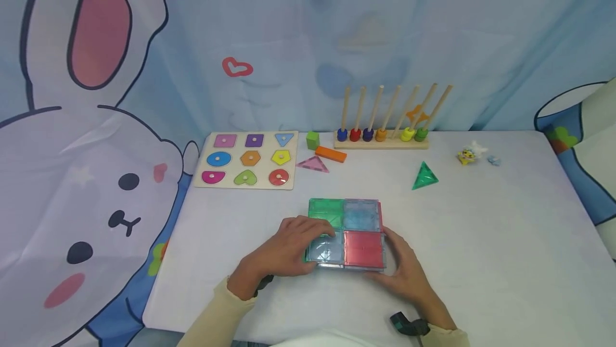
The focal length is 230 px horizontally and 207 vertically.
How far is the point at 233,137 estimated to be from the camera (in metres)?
0.757

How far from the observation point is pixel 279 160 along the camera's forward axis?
68.8 centimetres

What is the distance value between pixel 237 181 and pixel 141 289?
353mm

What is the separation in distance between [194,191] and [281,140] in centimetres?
30.9

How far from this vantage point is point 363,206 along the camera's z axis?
1.675 ft

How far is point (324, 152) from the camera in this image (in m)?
0.680

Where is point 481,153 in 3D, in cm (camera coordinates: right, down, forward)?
(45.1, -5.4, 57.1)

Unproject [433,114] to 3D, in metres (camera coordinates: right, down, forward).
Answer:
(0.328, -0.161, 0.566)

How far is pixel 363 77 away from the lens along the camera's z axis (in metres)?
0.521

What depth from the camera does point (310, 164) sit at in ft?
2.212

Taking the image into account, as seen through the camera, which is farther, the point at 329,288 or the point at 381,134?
the point at 381,134

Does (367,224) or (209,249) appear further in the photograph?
(209,249)

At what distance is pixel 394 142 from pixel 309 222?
391 millimetres

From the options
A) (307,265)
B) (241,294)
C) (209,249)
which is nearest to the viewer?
(241,294)

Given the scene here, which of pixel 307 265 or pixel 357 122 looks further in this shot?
pixel 357 122

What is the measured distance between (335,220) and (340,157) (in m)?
0.235

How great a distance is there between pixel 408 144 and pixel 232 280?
578 millimetres

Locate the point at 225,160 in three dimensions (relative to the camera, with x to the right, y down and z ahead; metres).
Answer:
(-0.230, -0.044, 0.714)

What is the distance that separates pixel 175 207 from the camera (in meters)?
0.621

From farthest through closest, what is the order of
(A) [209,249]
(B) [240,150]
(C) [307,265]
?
(B) [240,150]
(A) [209,249]
(C) [307,265]

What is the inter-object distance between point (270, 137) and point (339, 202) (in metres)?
0.346

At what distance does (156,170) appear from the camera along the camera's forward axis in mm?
533

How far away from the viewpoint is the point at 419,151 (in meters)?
0.649
